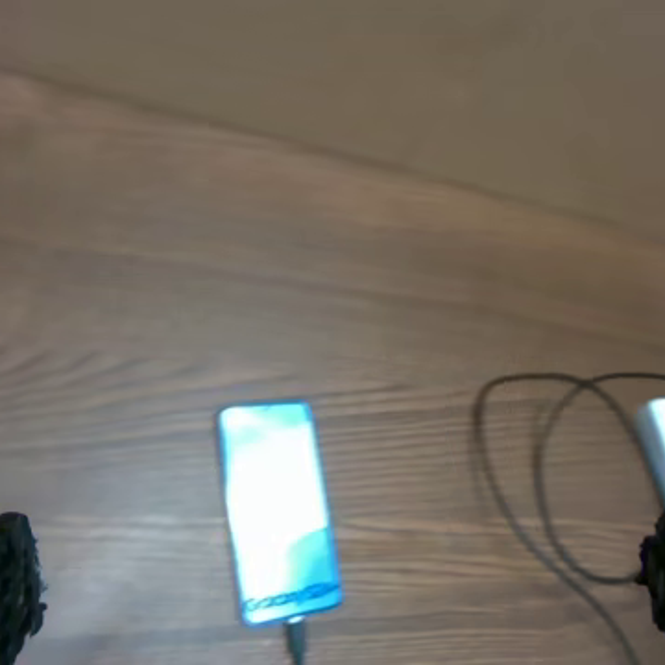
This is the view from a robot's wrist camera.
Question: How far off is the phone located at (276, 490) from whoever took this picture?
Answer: 453 mm

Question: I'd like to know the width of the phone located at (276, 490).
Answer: 78 mm

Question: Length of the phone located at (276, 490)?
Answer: 155 mm

